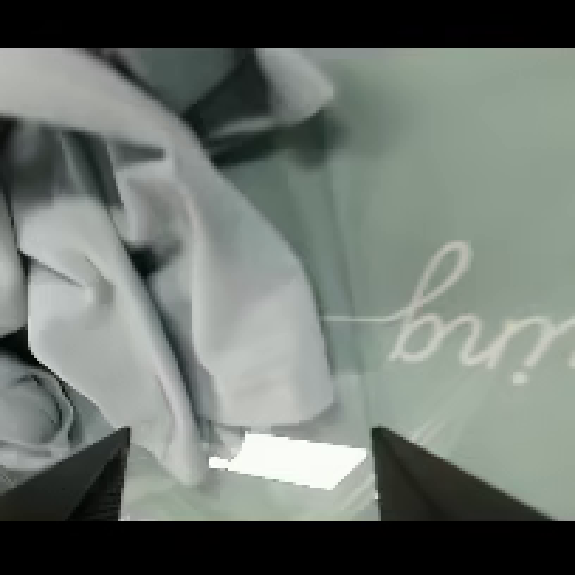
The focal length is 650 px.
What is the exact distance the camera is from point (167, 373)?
25.7cm

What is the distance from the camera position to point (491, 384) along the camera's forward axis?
0.196 meters

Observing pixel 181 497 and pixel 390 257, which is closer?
pixel 390 257

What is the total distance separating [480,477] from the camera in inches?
8.18

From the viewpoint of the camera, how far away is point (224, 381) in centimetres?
24.5

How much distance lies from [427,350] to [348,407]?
41 mm

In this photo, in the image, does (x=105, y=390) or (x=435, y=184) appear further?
(x=105, y=390)

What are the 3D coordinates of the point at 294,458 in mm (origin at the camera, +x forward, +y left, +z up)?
(254, -3, -68)

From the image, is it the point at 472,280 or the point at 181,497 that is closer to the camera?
the point at 472,280

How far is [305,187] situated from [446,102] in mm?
52

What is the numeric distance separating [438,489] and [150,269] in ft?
0.479

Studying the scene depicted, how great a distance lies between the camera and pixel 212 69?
0.711 feet

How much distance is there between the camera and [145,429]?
0.273 m

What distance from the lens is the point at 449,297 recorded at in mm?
195

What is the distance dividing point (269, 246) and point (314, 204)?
0.023 meters

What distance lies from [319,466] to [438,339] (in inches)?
3.05

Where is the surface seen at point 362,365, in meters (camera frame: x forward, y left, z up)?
(0.221, -0.025, -0.027)

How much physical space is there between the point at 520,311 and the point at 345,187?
2.49 inches

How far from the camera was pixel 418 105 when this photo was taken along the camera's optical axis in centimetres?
18.4

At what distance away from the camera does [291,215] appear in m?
0.219

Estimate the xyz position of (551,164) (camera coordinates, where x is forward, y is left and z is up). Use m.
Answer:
(0.167, -0.065, 0.030)
